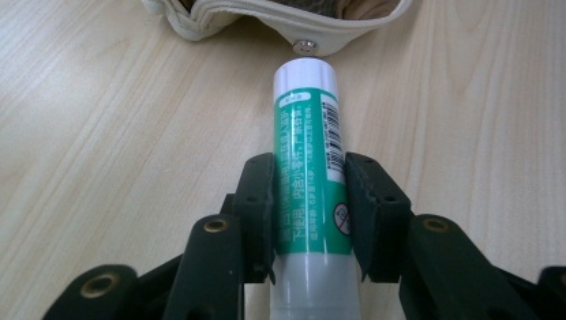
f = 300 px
Operator: From the camera's point of view, is the point at (x=45, y=145) or the glue stick farther away? Return JSON.
Robot: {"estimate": "point at (x=45, y=145)"}
Operator: depth of the point at (x=115, y=70)
Measure in mm. Return JSON.
Robot: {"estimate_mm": 149}
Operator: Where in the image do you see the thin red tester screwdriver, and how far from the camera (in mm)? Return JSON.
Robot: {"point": null, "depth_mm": null}
Operator: How far from the camera would you say the point at (x=171, y=170) is? Measure in mm. Return JSON.
Robot: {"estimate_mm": 125}
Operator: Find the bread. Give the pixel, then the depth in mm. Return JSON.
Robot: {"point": null, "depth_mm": null}
